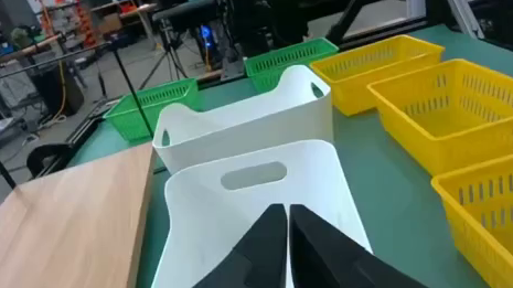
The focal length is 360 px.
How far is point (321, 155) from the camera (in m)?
0.267
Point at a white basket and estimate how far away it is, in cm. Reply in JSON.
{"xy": [285, 116], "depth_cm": 36.6}
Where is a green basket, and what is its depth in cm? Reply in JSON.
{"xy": [265, 66], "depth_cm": 73.1}
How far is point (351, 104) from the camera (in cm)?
52.8
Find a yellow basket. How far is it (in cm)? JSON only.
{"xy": [355, 65], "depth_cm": 60.8}
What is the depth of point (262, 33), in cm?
73.0
